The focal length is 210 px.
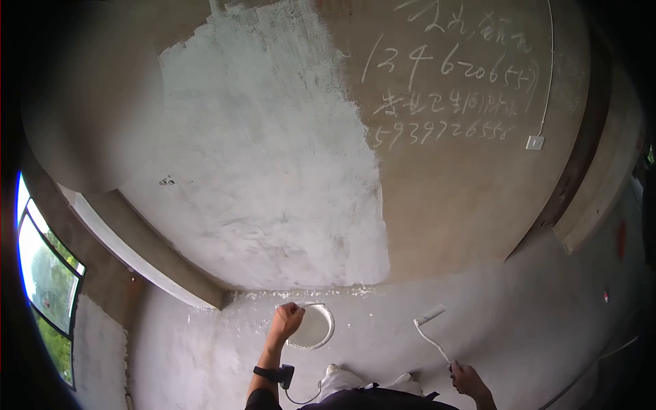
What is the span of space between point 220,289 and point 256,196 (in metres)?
1.34

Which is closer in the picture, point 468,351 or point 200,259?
point 468,351

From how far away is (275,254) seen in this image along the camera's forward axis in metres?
1.25

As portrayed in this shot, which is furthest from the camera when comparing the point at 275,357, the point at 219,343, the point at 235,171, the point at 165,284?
the point at 219,343

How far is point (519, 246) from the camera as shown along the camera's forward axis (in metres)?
1.41

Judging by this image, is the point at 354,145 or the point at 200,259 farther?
the point at 200,259

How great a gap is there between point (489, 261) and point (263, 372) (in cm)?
183.7

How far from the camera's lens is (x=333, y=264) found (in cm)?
134.3

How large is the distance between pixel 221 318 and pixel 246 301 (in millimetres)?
342

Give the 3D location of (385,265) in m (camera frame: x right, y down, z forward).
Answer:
(0.316, 0.333, 1.396)

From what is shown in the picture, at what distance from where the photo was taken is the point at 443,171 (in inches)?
31.79

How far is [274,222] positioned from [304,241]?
8.33 inches

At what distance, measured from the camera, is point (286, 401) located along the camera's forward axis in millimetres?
369

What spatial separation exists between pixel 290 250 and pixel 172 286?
1.19m

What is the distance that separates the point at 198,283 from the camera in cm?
147.5

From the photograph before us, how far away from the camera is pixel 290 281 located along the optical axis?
5.128ft

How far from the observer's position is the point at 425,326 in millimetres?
1403

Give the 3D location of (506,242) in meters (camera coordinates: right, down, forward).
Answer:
(1.372, 0.211, 1.320)

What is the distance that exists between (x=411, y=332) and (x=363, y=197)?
3.828 feet

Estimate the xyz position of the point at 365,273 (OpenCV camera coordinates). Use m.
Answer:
(0.190, 0.418, 1.499)

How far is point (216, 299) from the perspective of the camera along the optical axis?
5.393 ft

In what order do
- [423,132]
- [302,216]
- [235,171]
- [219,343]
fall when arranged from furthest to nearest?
[219,343] > [302,216] > [235,171] > [423,132]

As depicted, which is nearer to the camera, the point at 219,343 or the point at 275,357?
the point at 275,357
